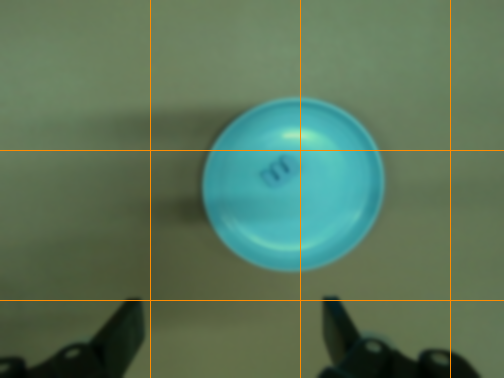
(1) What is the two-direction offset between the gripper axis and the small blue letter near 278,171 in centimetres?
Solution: 4.0 right / 6.0 up
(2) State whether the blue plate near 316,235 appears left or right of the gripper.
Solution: right
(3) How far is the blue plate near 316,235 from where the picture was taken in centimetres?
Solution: 36.4
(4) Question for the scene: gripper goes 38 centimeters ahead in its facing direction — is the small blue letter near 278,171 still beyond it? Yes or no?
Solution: no
